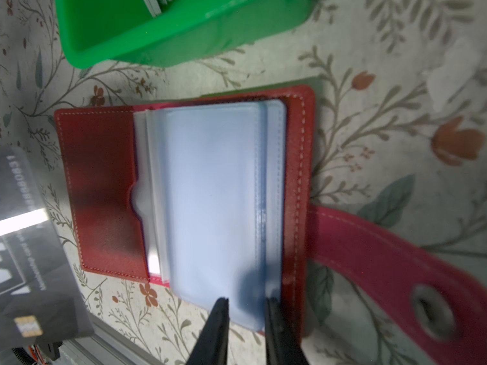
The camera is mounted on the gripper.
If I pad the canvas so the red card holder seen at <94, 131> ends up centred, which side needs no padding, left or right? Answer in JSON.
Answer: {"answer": "right"}
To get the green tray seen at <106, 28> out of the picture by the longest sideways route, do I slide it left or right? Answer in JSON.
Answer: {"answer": "right"}
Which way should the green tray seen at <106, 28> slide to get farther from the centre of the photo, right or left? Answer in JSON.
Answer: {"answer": "left"}
